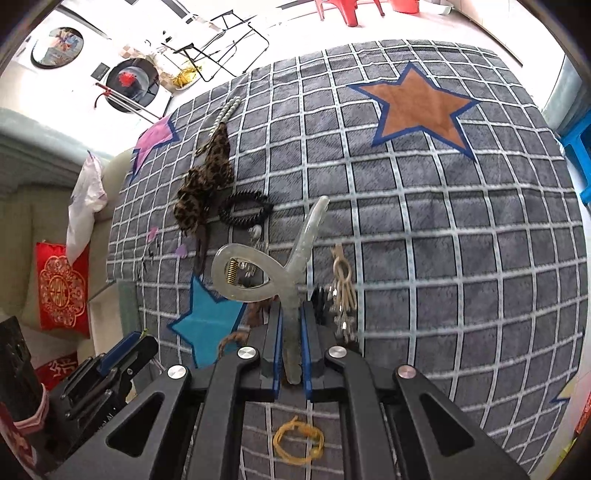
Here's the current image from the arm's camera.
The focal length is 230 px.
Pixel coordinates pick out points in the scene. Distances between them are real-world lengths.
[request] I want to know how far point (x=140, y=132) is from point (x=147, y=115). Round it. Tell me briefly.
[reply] Straight-line distance, point (x=140, y=132) to point (x=147, y=115): 6 inches.
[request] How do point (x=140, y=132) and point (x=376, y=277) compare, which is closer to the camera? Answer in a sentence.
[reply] When point (x=140, y=132) and point (x=376, y=277) are compared by distance to the camera, the closer is point (x=376, y=277).
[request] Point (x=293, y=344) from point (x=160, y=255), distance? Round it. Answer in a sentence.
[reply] Measured point to point, point (x=293, y=344) and point (x=160, y=255) are 10 inches apart.
